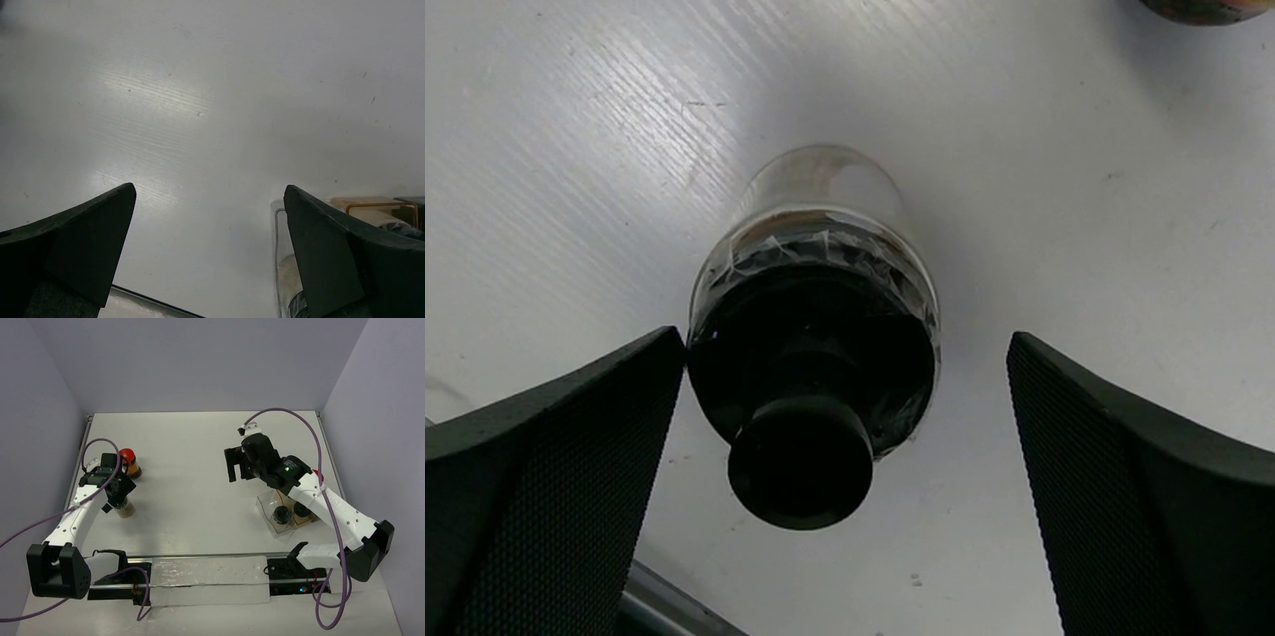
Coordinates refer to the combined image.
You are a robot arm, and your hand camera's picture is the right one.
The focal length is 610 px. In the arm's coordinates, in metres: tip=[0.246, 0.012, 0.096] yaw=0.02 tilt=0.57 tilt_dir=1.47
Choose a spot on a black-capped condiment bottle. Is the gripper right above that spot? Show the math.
Black-capped condiment bottle: at (814, 357)
Going straight down, the gripper lands at: (840, 339)
Error right in the picture ≈ -0.006 m
Error up in the picture ≈ 0.013 m, ignoring height (the point only appears below the landing spot because of the viewpoint)
Picture right, in the arm's axes = (cos(yaw), sin(yaw)) = (cos(0.02), sin(0.02)) = (1.000, 0.020)
Picture up, in the arm's axes = (-sin(yaw), cos(yaw)) = (-0.020, 1.000)
Move = error right × picture right + error up × picture up = -0.006 × (1.000, 0.020) + 0.013 × (-0.020, 1.000) = (-0.006, 0.013) m
New position = tip + move = (0.246, 0.012) + (-0.006, 0.013) = (0.240, 0.025) m
Distance to move = √((-0.006)² + 0.013²) = 0.014 m
Lined up (within 0.02 m)? 0.014 < 0.02, so yes
